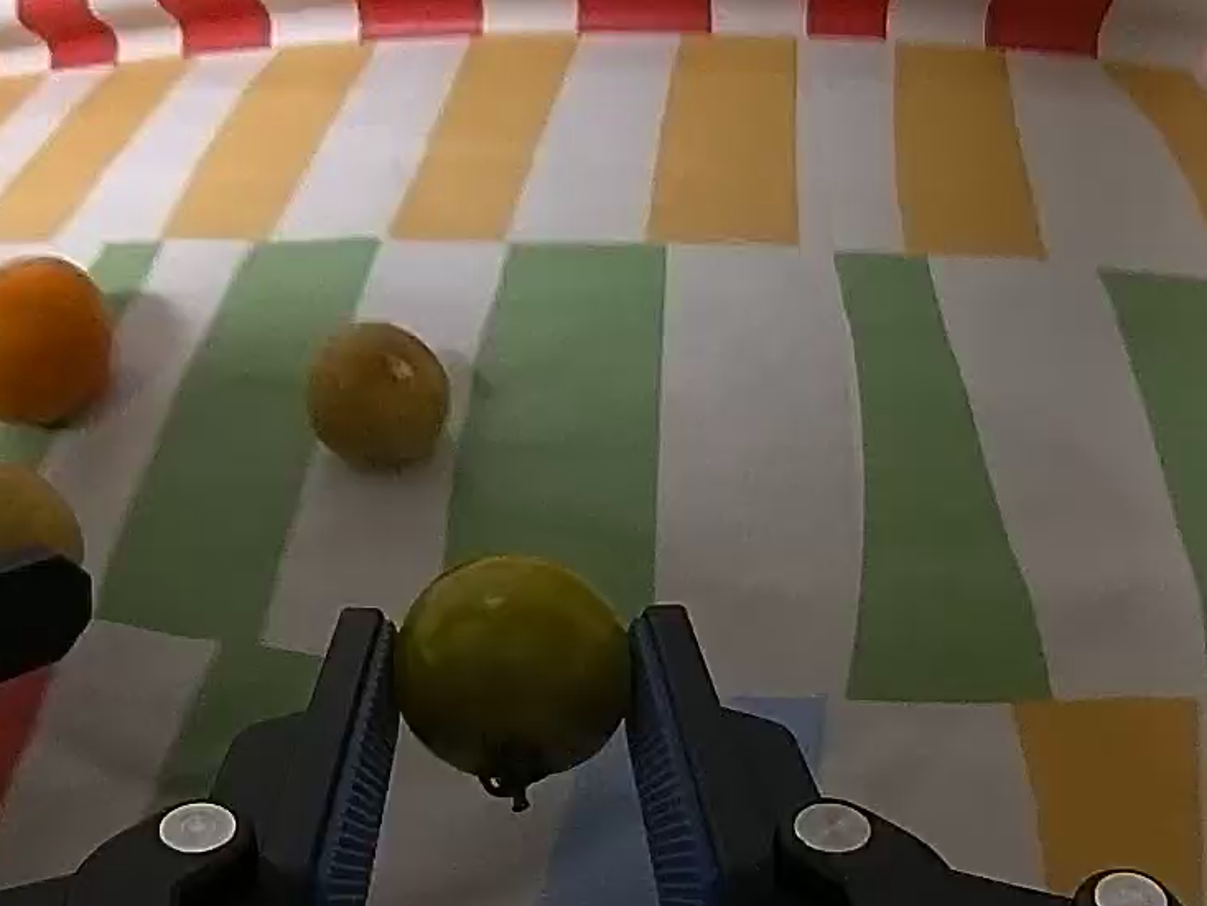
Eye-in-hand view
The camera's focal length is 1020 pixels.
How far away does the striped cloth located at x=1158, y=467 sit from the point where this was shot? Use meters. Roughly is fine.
0.18 m
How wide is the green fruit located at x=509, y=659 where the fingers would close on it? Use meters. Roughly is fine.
0.03 m
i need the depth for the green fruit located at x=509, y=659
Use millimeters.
109 mm
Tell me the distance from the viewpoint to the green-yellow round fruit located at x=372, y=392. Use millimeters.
190 mm
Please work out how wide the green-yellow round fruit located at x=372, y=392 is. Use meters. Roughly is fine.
0.03 m
